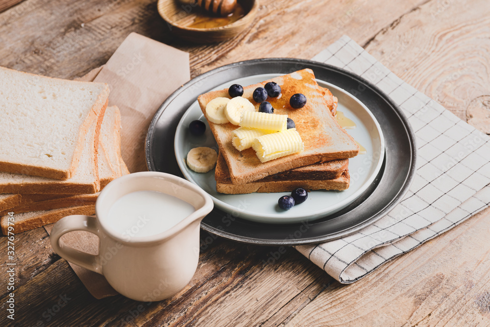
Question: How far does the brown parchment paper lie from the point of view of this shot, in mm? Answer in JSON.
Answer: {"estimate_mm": 572}

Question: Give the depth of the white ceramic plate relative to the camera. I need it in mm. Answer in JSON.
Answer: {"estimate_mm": 488}

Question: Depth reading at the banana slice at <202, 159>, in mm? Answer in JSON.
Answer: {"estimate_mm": 508}

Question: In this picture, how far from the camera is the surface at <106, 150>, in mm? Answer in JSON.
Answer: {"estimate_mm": 518}

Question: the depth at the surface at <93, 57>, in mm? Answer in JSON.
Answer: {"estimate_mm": 633}

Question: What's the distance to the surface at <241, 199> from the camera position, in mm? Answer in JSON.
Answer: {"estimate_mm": 489}

